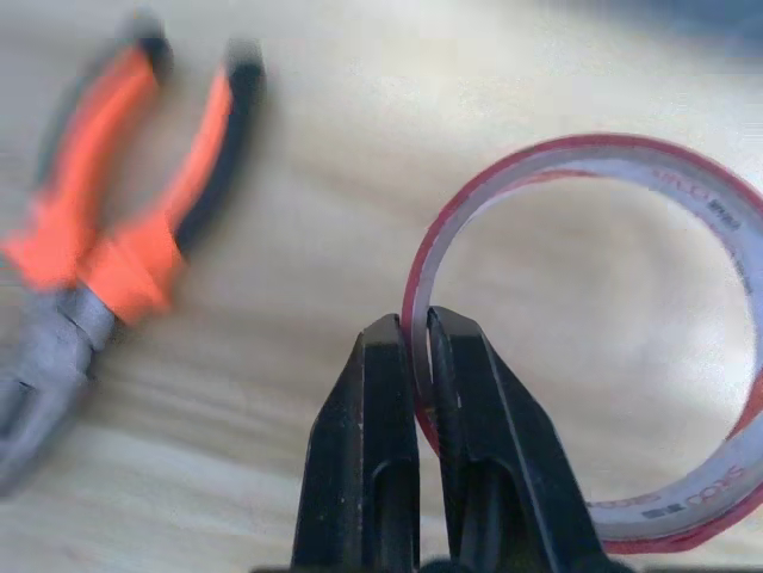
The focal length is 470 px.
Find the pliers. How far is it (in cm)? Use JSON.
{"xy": [91, 281], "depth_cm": 12.9}
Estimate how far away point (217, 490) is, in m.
0.14
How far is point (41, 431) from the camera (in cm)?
12.1
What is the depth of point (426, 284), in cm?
9.5
